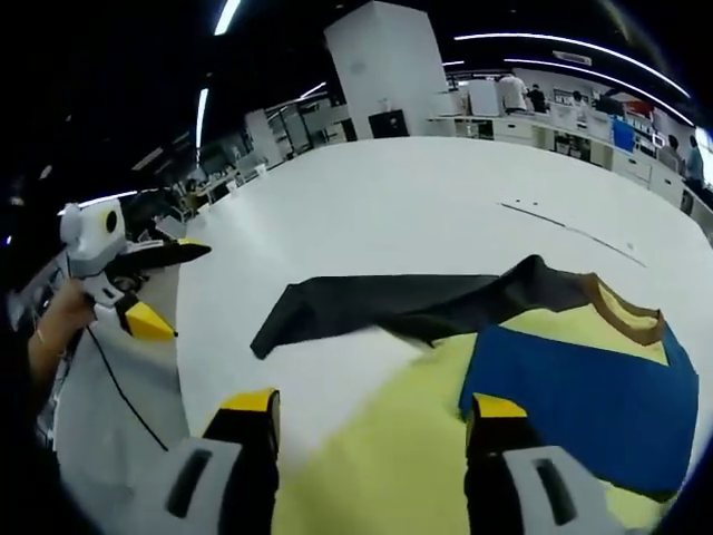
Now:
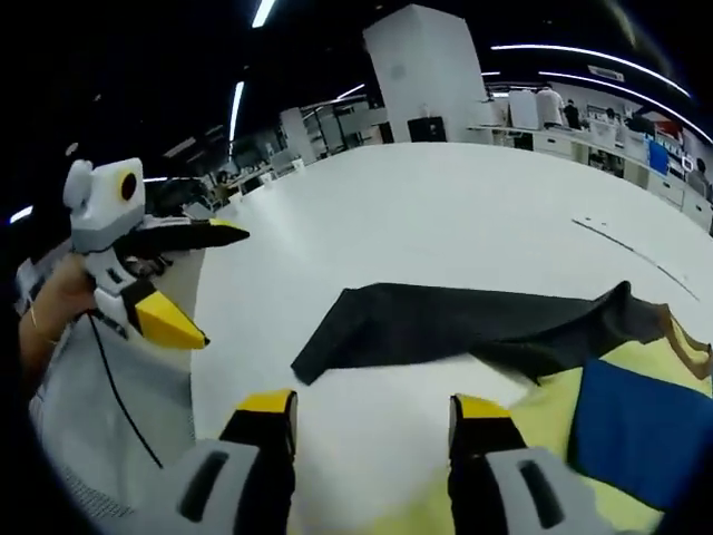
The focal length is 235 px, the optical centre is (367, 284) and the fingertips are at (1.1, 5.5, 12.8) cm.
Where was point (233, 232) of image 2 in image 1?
[198, 248]
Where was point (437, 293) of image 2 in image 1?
[358, 281]
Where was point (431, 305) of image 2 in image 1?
[353, 291]
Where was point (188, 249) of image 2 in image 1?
[163, 266]
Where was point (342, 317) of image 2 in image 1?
[287, 306]
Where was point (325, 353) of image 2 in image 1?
[274, 335]
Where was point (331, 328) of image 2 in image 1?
[278, 315]
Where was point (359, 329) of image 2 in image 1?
[297, 314]
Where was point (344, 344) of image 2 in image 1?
[287, 326]
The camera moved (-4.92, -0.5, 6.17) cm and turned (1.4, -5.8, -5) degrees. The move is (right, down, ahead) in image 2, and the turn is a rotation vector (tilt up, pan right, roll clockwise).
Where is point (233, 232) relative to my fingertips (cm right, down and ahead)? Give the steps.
In image 1: (198, 248)
Lens distortion: too large to triangulate
Depth ≈ 20.6 cm
Right of the camera ≈ -13.6 cm
Down from the camera ≈ -5.3 cm
Offset = (right, down, depth) − fingertips = (-13.6, -5.3, 20.6) − (1.1, 5.5, 12.8) = (-14.7, -10.8, 7.8) cm
Would the fingertips close on that exact spot? no
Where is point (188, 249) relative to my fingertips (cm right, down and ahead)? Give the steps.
In image 1: (163, 266)
Lens distortion: too large to triangulate
Depth ≈ 18.0 cm
Right of the camera ≈ -17.6 cm
Down from the camera ≈ -3.5 cm
Offset = (right, down, depth) − fingertips = (-17.6, -3.5, 18.0) − (1.1, 5.5, 12.8) = (-18.7, -9.0, 5.2) cm
Would the fingertips close on that exact spot? no
